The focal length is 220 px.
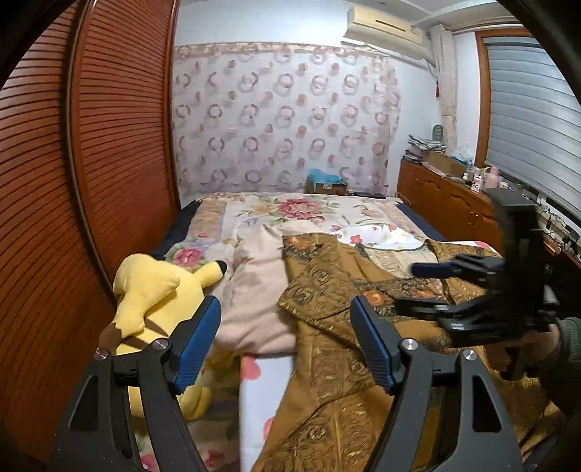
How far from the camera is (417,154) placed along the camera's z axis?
1752 millimetres

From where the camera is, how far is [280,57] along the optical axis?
143.8 centimetres

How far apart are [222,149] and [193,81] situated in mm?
720

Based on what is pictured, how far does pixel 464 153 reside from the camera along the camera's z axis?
4.669 ft

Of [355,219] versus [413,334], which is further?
[355,219]

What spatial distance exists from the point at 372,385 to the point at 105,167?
32.27 inches

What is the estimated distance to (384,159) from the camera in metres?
1.941

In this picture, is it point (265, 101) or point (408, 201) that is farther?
point (408, 201)

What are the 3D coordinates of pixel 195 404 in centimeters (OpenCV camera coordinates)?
(-15.5, 27.9, 29.3)

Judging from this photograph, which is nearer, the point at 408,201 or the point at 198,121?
the point at 198,121

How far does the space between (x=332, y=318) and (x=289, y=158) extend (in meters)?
1.895

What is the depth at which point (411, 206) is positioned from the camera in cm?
192.8

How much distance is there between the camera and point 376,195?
2050 millimetres

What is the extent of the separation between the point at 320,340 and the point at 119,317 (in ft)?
1.077

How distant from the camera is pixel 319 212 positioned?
122.1 cm

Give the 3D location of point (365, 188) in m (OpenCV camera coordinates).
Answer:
(0.803, -0.549, 2.090)

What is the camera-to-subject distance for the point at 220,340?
214mm

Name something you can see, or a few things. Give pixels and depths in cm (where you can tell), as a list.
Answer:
- yellow plush toy [156, 290]: 37.2 cm
- air conditioner [384, 32]
- brown slatted wardrobe doors [90, 181]
- patterned curtain [283, 123]: 176.2 cm
- beige blanket [254, 301]: 25.5 cm
- sideboard [446, 189]: 140.1 cm
